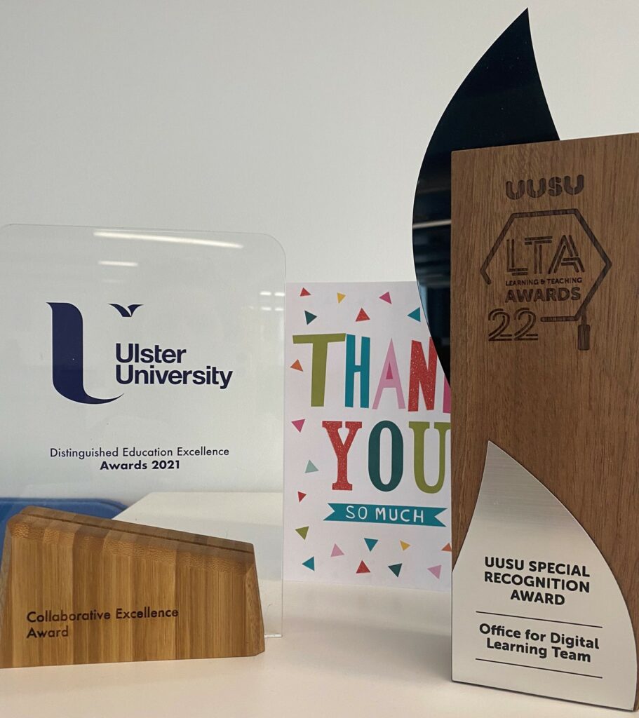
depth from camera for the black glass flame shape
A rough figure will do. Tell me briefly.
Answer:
About 0.60 meters from the camera.
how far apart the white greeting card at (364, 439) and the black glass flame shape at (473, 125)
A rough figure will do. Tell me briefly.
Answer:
I'd say 0.18 meters.
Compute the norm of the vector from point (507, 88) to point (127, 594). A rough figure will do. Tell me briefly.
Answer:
My estimate is 0.32 meters.
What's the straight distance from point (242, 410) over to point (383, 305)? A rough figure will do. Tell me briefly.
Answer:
About 0.12 meters.
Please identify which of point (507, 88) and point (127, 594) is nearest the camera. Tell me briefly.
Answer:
point (127, 594)
